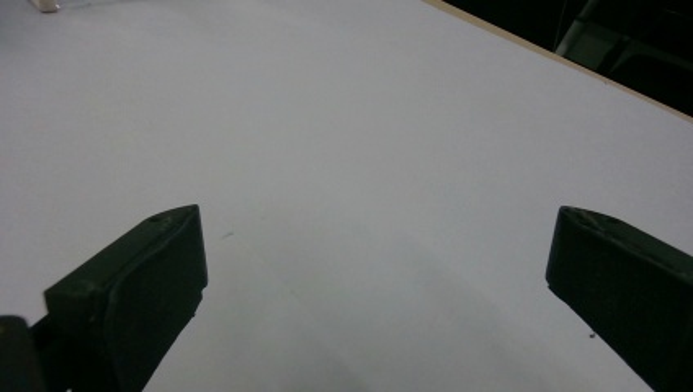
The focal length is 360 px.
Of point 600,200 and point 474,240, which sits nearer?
point 474,240

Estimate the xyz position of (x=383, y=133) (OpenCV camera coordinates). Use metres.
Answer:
(0.026, -0.043, 0.240)

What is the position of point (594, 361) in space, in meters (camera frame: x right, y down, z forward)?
(0.110, 0.073, 0.156)

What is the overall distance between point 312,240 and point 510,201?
4.95 inches

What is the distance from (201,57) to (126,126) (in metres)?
0.091

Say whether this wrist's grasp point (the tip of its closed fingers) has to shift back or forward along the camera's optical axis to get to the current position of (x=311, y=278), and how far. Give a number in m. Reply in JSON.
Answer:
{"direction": "forward", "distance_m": 0.047}

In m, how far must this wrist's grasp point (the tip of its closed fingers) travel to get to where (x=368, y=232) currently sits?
0.071

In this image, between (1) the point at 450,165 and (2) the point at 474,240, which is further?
(1) the point at 450,165

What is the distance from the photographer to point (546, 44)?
5.251 ft

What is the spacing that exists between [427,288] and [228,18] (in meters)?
0.293

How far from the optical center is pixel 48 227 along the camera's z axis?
0.155 metres

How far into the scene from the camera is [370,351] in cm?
14.2

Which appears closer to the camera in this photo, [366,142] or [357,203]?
[357,203]

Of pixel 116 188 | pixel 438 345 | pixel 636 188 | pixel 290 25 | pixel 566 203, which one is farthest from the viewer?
pixel 290 25

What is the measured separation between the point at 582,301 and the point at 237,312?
11.9 cm

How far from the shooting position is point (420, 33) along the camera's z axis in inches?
14.41

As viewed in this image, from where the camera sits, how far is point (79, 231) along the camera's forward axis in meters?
0.156

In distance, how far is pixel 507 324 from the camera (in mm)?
161

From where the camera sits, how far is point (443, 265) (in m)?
0.176

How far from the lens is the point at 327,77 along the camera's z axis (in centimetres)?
27.7

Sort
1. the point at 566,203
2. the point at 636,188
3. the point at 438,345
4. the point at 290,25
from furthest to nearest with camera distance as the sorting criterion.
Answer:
the point at 290,25, the point at 636,188, the point at 566,203, the point at 438,345

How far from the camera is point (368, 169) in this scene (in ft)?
0.704

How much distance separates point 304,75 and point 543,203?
0.624 feet

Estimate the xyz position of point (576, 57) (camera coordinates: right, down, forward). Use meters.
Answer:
(0.906, -0.544, 1.380)

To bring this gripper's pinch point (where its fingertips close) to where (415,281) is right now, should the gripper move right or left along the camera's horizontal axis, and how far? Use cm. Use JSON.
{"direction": "right", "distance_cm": 2.4}

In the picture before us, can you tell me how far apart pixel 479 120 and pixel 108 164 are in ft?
0.810

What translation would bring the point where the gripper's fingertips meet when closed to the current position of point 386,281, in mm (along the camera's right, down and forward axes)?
(10, 31, 52)
